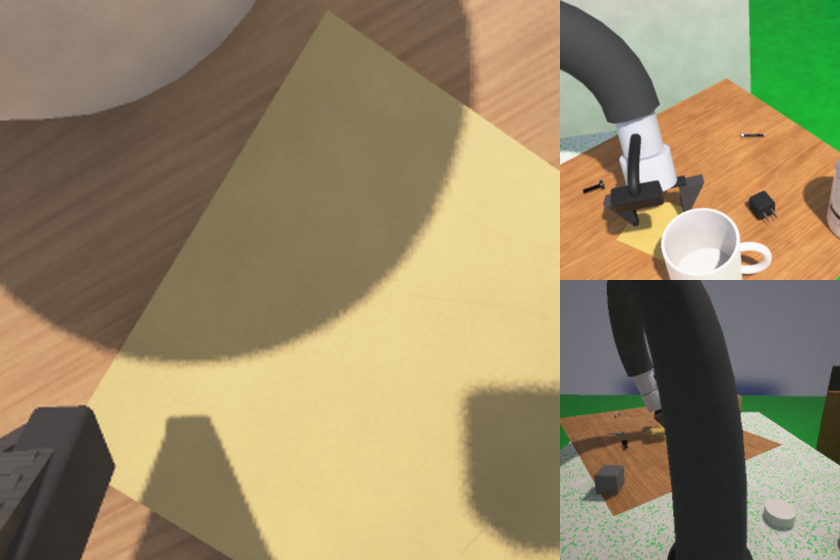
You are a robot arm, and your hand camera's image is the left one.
What depth would a depth sensor at the camera report for the tile located at (404, 361)?
Approximately 118 millimetres.
Give the 3D distance separating pixel (320, 484) and the tile located at (404, 361).
It's about 27 millimetres.
How far into the scene is pixel (260, 528), counting from the camera?
It's roughly 130 millimetres from the lens.
How far off is pixel (501, 285) from pixel (260, 528)?
It's about 60 millimetres.
How far away from the viewer does pixel (295, 235) sit?
Roughly 117 millimetres.
Need depth of pixel (129, 228) from the camera.
That's 127 millimetres.
Depth reading at pixel (549, 33)?
It's 106 millimetres away.
What's the distance to pixel (501, 285) from the camera position?
It's 112 millimetres away.
